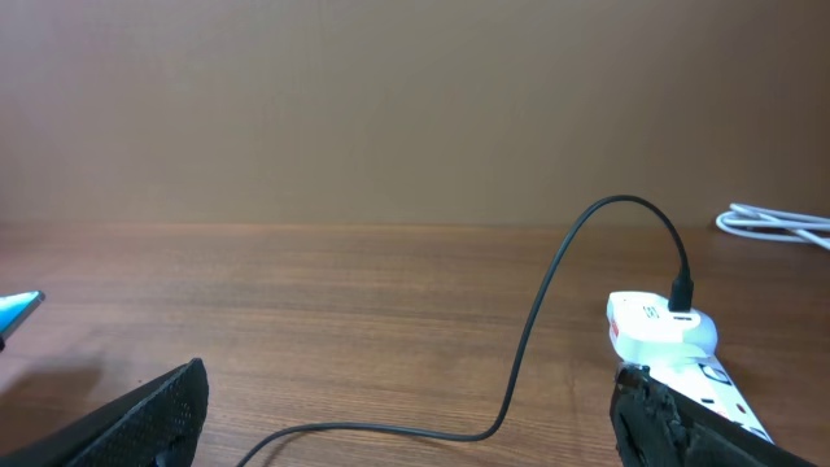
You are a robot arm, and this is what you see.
Query: Determine if the end effector, advanced 40 cm along its pointing direction, would still be short of the white adapter. (yes/no)
Result: no
Query: Which way, and how far, should the hand shift sideways to be centered on the white adapter? A rough figure will do.
Result: 18 cm right
